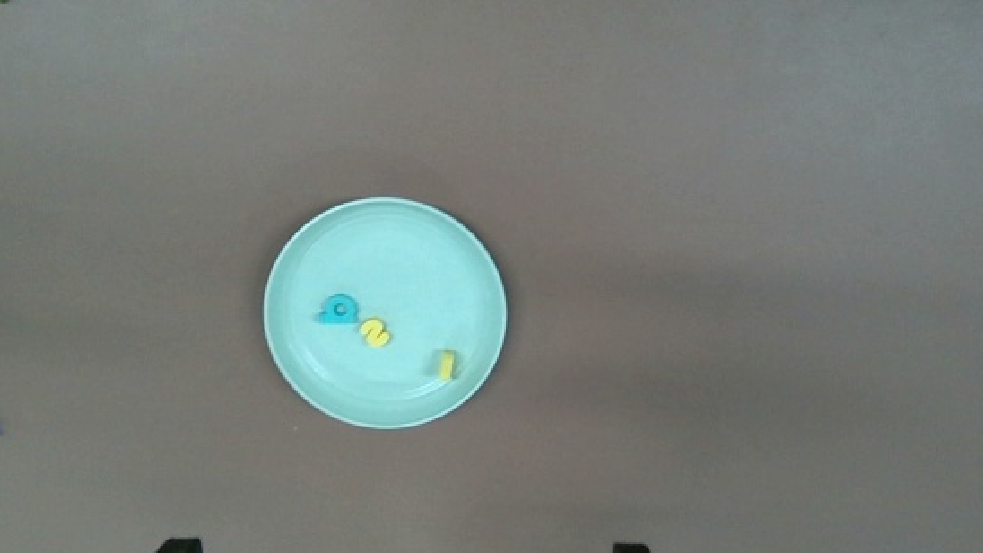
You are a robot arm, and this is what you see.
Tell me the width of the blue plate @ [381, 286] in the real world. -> Close to 19.8 centimetres.
